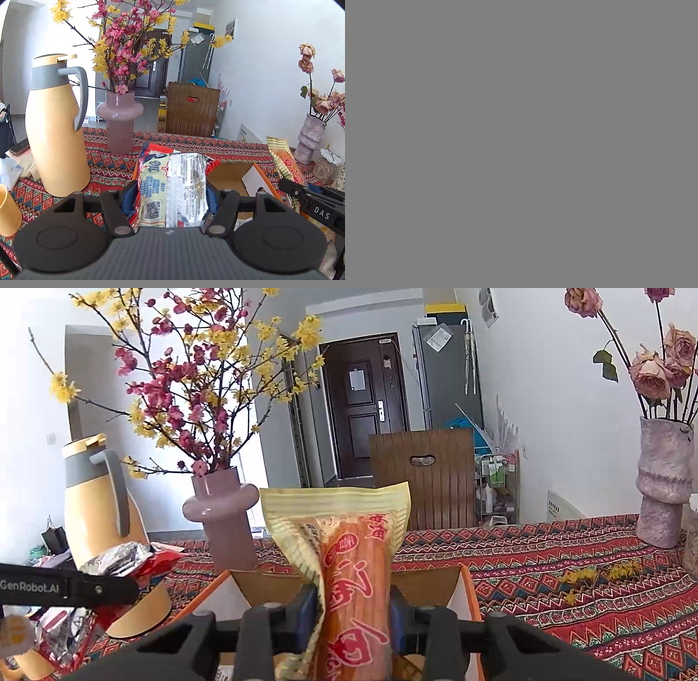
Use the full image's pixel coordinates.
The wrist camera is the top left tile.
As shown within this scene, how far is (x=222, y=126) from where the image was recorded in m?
2.107

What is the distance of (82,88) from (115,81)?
17.2 centimetres

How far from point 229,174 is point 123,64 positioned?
41.1 cm

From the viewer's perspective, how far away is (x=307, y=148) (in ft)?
1.869

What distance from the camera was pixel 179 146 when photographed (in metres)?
0.610

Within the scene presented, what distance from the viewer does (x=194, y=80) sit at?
276.2cm

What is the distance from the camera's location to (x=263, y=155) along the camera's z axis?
0.626 metres

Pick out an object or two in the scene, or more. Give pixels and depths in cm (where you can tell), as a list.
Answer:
- sausage packet (287,163): 18.4 cm
- tall yellow thermos jug (54,129): 24.6 cm
- wooden chair (192,110): 119.5 cm
- yellow cup (6,211)
- open cardboard box (235,174): 43.7 cm

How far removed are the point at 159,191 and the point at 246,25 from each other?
207.0 cm

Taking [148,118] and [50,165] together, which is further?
[148,118]

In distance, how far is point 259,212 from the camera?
0.069m

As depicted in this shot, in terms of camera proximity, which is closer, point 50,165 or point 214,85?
point 50,165

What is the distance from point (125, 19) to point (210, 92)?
96.9cm

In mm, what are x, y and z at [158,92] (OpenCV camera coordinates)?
(-348, -1493, 4508)

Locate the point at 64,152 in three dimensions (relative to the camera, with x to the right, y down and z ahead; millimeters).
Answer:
(-214, 18, 278)

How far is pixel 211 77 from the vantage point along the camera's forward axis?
8.756 feet

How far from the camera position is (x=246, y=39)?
54.60 inches
